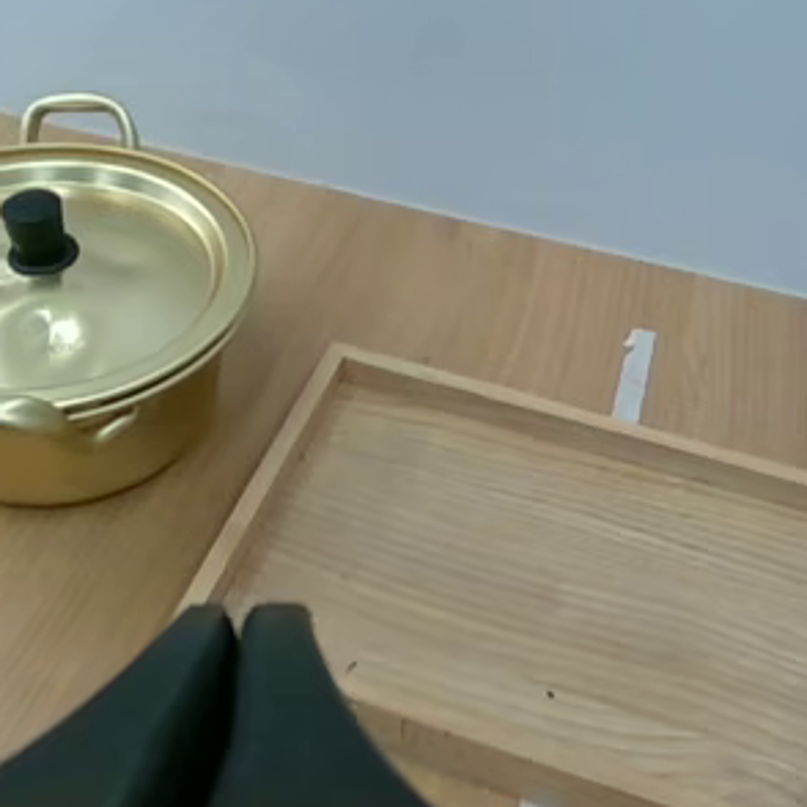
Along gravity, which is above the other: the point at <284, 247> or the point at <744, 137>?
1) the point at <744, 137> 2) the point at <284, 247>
1
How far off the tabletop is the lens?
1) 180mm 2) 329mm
2
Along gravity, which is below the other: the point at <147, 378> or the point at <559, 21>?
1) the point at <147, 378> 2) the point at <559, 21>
1
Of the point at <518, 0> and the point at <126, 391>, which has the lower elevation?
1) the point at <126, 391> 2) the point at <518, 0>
1
